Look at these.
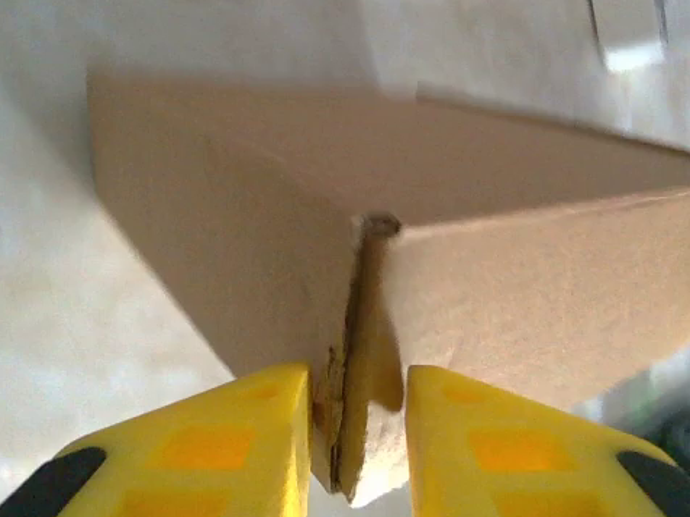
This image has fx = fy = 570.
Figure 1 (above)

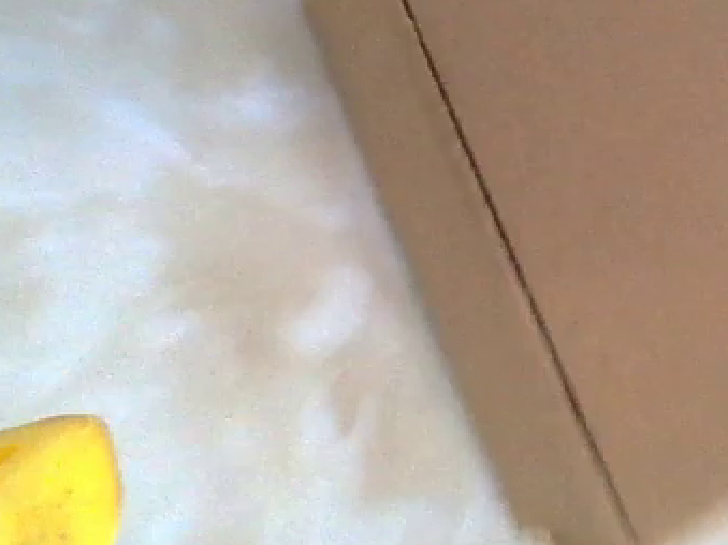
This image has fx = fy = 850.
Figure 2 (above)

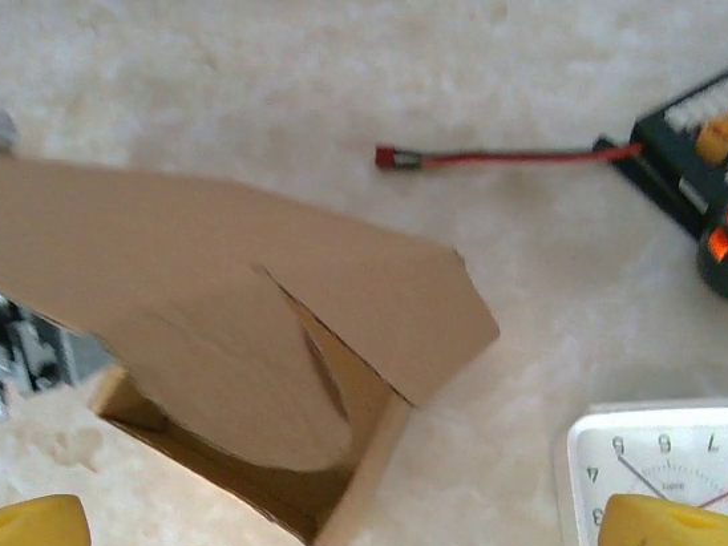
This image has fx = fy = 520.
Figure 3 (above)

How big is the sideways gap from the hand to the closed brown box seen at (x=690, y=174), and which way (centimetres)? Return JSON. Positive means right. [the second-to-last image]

{"right_cm": 5.2}

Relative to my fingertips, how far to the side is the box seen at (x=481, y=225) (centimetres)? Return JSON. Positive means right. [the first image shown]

{"right_cm": 2.0}

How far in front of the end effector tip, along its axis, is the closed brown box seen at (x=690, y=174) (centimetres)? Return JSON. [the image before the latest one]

{"result_cm": 10.8}

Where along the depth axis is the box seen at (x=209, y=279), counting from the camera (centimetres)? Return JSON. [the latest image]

{"result_cm": 11.3}

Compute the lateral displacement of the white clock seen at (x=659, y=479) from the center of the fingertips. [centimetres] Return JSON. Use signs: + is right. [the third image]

{"right_cm": 13.0}

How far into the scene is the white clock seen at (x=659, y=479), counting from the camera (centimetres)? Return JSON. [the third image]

{"result_cm": 21.2}

